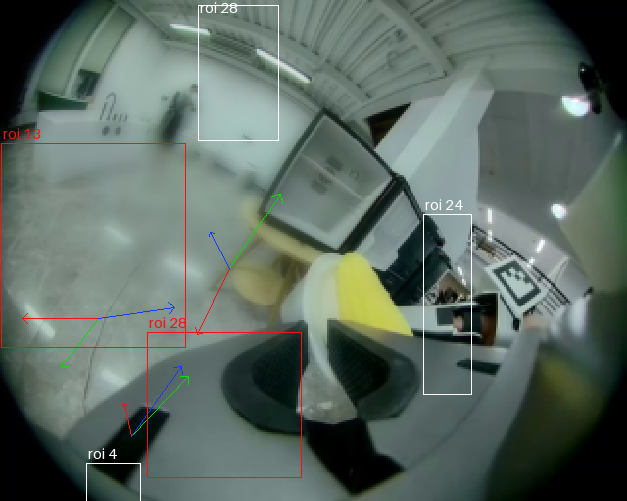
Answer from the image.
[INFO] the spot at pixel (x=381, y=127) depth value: 2.208 m
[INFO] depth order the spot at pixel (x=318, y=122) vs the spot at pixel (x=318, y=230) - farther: the spot at pixel (x=318, y=230)
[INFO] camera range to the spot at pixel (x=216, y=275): 1.034 m
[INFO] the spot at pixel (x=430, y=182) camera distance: 0.710 m
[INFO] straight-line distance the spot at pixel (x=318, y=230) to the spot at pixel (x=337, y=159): 0.386 m
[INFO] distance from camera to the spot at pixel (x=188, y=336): 0.599 m
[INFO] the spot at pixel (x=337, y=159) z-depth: 0.689 m
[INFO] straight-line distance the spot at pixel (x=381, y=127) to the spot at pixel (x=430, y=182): 2.508 m
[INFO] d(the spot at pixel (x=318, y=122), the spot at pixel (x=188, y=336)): 1.175 m
